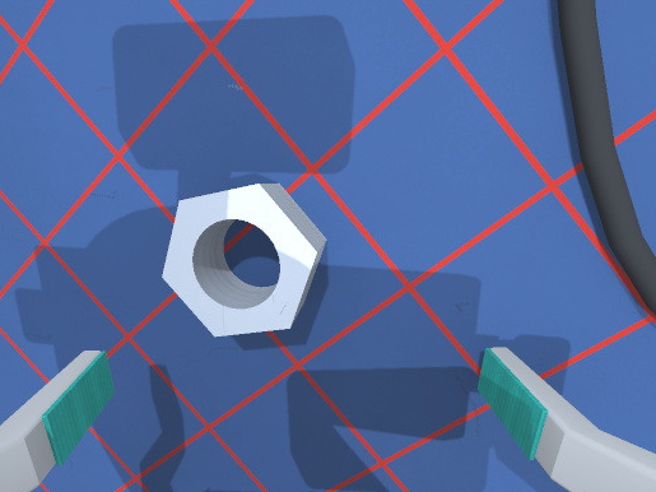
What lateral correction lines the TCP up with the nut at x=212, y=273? Probably 2.5 cm to the left.
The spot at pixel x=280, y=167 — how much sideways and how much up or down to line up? I'd say 0.5 cm to the left and 5.6 cm up.
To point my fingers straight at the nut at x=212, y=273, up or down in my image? I'd say up.
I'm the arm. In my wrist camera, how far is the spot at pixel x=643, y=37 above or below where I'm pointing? The spot at pixel x=643, y=37 is 8.6 cm up.
